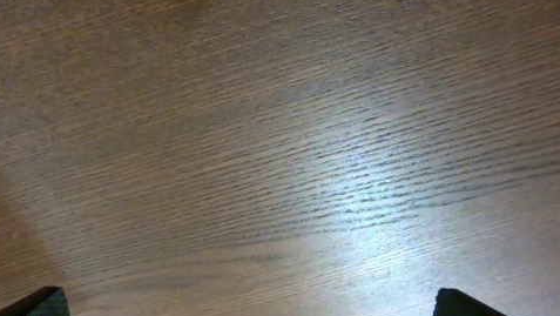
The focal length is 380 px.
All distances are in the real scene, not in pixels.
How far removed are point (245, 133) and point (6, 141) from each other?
0.099 meters

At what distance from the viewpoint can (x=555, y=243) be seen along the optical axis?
24.6cm

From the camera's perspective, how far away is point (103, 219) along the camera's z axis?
17.2 cm

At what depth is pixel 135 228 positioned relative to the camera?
178mm

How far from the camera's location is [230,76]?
15.3cm

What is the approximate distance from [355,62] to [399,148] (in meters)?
0.050

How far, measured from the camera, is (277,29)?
148 millimetres

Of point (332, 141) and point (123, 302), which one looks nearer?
point (332, 141)

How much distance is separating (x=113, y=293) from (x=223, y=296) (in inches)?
2.37

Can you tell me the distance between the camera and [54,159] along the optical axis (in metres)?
0.154

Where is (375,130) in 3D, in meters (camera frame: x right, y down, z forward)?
(0.043, -0.012, 0.180)

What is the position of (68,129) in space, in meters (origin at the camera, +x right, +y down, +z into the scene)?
(-0.087, -0.012, 0.149)

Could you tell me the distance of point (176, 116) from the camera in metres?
0.156

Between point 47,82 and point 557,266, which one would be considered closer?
point 47,82

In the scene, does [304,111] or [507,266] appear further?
[507,266]

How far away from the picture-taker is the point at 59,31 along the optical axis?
13.2 centimetres

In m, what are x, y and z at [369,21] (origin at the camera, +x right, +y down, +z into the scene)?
(0.035, -0.054, 0.155)

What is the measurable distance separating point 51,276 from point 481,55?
0.750 ft

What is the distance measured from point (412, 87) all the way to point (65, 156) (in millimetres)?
153

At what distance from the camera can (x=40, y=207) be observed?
16.3 centimetres

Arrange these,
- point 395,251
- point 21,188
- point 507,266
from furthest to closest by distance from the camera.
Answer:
1. point 507,266
2. point 395,251
3. point 21,188

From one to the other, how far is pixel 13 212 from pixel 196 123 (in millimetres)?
93

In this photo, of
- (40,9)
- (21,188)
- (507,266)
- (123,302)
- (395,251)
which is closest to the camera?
(40,9)
